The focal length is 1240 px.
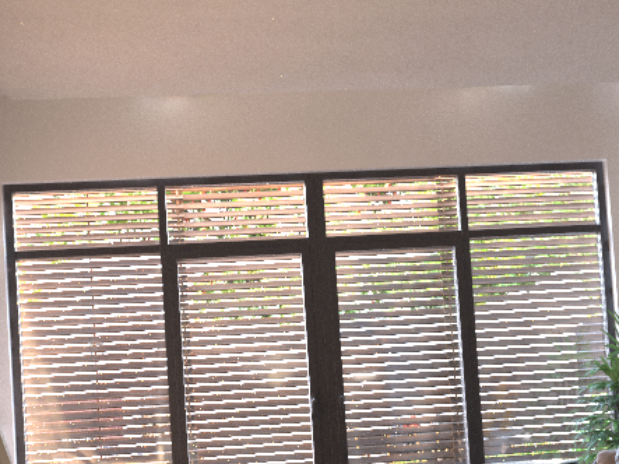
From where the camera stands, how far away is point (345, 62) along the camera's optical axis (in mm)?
8382

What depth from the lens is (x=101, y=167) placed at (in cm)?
927

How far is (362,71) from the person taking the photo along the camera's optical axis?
865cm

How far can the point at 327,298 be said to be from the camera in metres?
9.35

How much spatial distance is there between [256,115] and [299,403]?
7.16ft

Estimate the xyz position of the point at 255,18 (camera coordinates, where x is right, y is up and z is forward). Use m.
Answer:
(-0.31, 1.23, 7.38)

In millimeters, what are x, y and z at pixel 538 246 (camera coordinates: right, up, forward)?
(1792, -113, 9600)

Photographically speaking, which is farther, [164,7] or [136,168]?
[136,168]

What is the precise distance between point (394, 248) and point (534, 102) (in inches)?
61.8

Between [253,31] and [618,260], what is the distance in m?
3.57

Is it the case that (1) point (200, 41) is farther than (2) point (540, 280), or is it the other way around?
(2) point (540, 280)

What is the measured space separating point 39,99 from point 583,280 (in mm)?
4321

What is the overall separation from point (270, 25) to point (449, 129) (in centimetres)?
240

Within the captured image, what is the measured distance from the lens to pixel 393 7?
23.9 ft

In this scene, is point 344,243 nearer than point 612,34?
No

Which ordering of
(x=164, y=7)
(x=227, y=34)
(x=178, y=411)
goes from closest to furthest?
(x=164, y=7) → (x=227, y=34) → (x=178, y=411)

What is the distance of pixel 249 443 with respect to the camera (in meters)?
9.23

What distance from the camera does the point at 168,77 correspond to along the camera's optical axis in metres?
8.56

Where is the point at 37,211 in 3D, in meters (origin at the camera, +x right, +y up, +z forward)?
(-2.01, 0.14, 9.37)

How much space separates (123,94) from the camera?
8.93 meters

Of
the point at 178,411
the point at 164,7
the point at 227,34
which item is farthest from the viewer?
the point at 178,411

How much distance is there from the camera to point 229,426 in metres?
9.24

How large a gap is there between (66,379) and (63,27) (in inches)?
115
